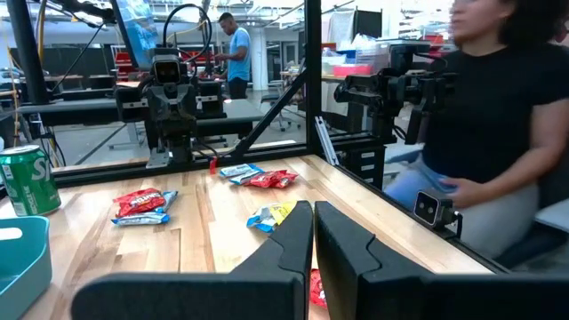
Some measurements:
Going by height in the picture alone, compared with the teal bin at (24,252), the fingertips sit higher.
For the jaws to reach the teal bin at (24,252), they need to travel 340 millimeters to the left, 172 millimeters down and 200 millimeters forward.
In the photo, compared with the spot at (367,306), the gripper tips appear higher.
